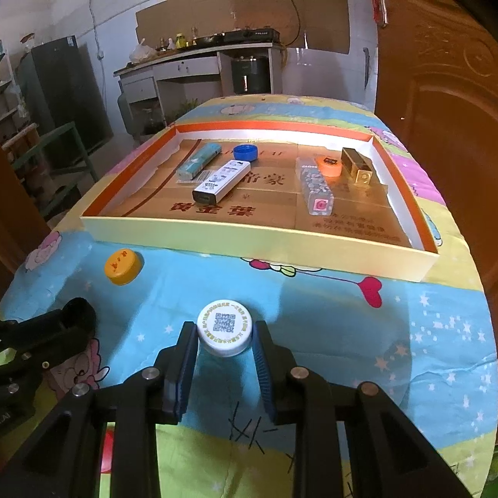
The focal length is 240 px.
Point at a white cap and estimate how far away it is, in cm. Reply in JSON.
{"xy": [225, 322], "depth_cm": 11.9}
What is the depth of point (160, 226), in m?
0.167
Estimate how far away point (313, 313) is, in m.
0.139
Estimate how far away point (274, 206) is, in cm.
19.8
